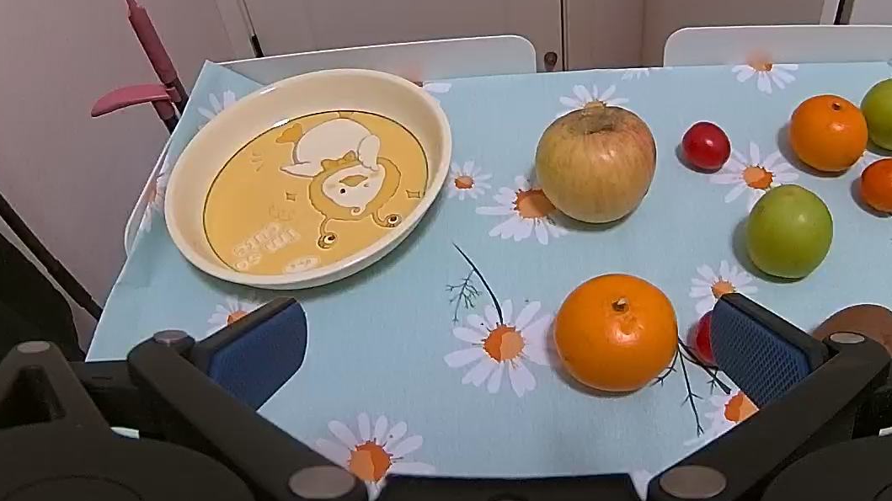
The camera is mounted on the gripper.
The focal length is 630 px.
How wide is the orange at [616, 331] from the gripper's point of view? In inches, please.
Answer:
About 2.4 in.
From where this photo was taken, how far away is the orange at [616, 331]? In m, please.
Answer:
About 0.289 m.
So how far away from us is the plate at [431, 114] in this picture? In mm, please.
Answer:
About 437 mm.
